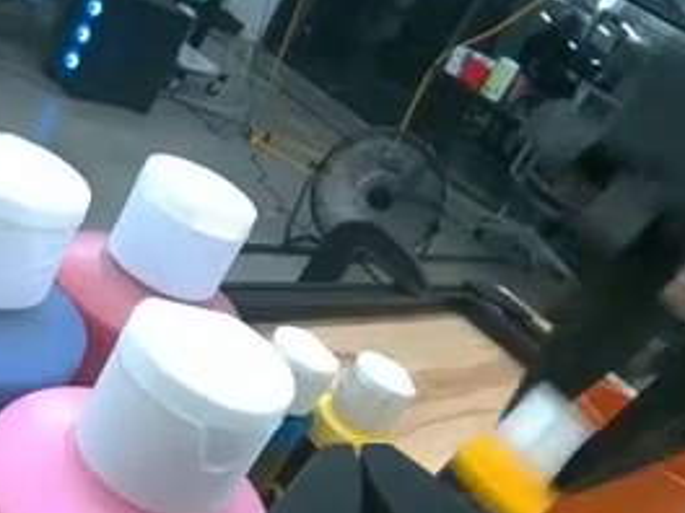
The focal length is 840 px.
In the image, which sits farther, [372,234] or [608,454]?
[372,234]

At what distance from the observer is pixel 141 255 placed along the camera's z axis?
0.576 ft

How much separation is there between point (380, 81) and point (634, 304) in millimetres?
4751

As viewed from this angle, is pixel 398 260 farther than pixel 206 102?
No

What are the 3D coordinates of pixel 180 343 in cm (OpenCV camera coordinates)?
(-2.3, 1.2, 11.7)

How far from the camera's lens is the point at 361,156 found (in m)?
3.509

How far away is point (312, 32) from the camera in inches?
199.34

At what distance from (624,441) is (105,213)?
8.832 feet

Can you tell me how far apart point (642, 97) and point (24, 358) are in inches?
7.27

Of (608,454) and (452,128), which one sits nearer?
(608,454)

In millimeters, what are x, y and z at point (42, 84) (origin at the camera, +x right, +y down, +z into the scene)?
(-1297, -743, 3625)

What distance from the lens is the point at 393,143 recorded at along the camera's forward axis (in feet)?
11.489

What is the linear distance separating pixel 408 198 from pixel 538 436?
128.89 inches

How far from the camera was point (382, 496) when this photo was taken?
87 millimetres

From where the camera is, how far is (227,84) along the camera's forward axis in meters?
5.014

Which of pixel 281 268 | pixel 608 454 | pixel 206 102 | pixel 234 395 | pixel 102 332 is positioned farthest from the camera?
pixel 206 102

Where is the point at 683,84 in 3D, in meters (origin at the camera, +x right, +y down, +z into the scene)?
(0.093, -0.047, 0.239)

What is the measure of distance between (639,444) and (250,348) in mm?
184

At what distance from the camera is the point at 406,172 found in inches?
138.41

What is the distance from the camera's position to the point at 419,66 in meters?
4.810

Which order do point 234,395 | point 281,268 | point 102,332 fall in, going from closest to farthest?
point 234,395
point 102,332
point 281,268

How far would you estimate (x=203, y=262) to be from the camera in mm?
177

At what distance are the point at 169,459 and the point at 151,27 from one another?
12.638 feet
